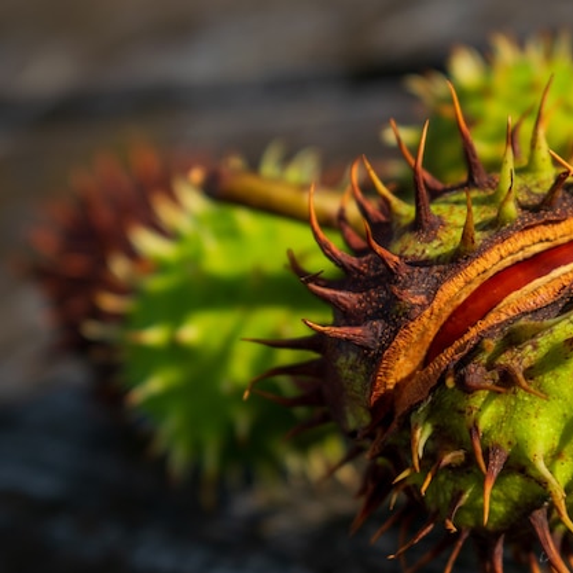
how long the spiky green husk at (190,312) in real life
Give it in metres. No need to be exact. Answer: 0.05
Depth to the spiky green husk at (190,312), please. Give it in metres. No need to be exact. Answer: 0.19
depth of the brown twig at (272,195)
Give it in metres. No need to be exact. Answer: 0.18
